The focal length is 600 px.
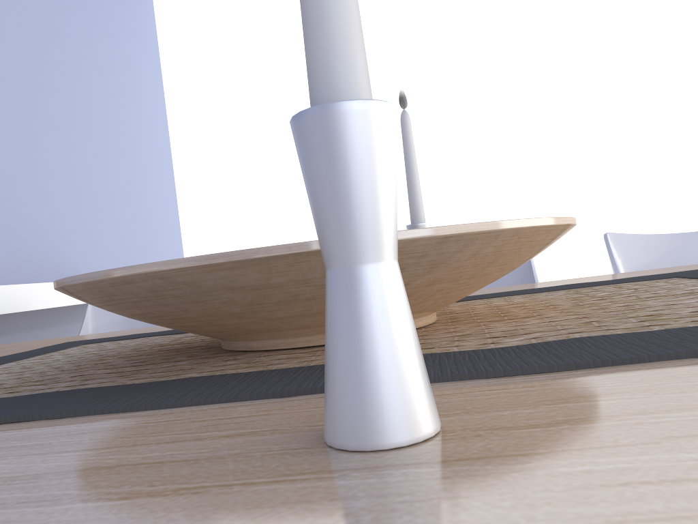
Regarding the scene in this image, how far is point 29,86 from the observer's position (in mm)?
2202

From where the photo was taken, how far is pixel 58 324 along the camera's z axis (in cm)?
220

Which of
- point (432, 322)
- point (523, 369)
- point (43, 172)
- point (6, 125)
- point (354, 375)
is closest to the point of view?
point (354, 375)

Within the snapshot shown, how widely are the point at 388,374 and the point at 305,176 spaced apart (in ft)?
0.26

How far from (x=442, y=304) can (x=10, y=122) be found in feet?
6.74

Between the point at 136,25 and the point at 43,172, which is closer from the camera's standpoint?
the point at 43,172

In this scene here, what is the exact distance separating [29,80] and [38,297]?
1.18 meters

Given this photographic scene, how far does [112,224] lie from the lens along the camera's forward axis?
2648mm

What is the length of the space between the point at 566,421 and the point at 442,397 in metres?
0.07

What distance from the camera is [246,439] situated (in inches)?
9.7

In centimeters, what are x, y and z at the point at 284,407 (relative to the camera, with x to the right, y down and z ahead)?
(-3, 7, 30)

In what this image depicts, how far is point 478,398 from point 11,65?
2347 millimetres

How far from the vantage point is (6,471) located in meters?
0.24

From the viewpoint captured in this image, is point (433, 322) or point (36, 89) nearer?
point (433, 322)

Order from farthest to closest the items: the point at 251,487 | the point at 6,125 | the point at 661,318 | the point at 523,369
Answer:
the point at 6,125 > the point at 661,318 > the point at 523,369 > the point at 251,487

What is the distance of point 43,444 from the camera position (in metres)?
0.28

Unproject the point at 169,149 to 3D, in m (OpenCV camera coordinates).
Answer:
(-0.99, -0.62, 3.33)

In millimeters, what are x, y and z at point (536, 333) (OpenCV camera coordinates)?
(133, 51, 430)

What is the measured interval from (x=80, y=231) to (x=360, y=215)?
8.00 feet

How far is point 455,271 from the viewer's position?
1.45ft

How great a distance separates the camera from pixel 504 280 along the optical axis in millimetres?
1311

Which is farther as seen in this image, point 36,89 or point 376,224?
point 36,89

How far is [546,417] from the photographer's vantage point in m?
0.23
